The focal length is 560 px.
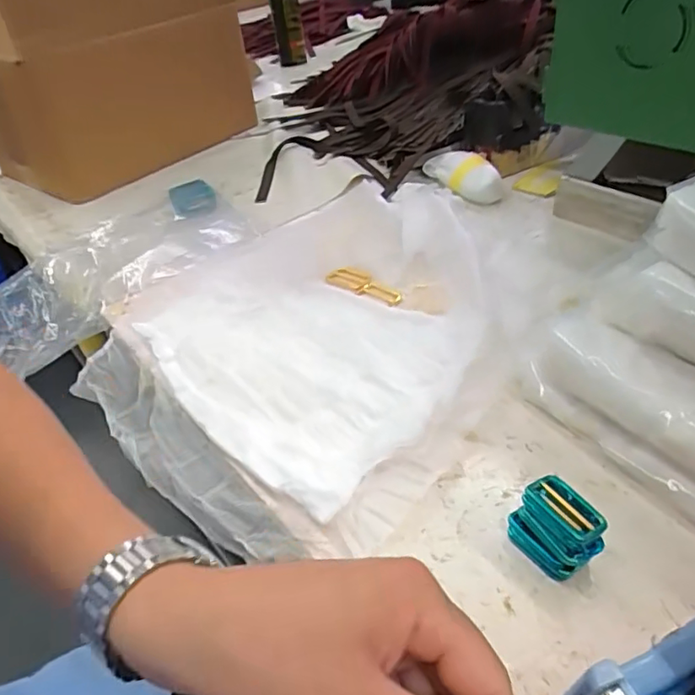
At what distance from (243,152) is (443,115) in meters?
0.316

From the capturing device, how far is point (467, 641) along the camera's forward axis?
222 millimetres

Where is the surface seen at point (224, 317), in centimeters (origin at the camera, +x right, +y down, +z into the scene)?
(-11.8, -2.9, 53.5)

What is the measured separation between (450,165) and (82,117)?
3.275 feet

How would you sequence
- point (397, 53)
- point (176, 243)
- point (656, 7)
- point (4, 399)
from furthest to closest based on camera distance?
1. point (397, 53)
2. point (176, 243)
3. point (656, 7)
4. point (4, 399)

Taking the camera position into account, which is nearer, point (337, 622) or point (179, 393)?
point (337, 622)

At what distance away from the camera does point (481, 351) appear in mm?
449

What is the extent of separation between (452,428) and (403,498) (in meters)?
0.067

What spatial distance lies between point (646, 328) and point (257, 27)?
145.8cm

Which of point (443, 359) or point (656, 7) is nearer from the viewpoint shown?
point (656, 7)

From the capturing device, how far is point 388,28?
105.7 cm

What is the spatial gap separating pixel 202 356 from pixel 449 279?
248 mm

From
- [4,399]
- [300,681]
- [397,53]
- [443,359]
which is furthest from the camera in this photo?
[397,53]

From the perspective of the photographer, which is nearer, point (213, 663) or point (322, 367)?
point (213, 663)

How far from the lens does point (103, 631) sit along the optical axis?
0.743ft

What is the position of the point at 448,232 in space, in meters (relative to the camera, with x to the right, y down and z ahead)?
(0.101, -0.115, 0.560)

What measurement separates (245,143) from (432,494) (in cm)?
74.0

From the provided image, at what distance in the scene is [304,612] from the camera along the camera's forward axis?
0.211 metres

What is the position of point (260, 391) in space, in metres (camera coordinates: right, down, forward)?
(-0.074, 0.037, 0.471)

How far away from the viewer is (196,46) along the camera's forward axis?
1013 millimetres

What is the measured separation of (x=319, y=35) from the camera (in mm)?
1428

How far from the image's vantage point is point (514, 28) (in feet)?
3.069

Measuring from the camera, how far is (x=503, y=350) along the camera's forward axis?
43.8cm
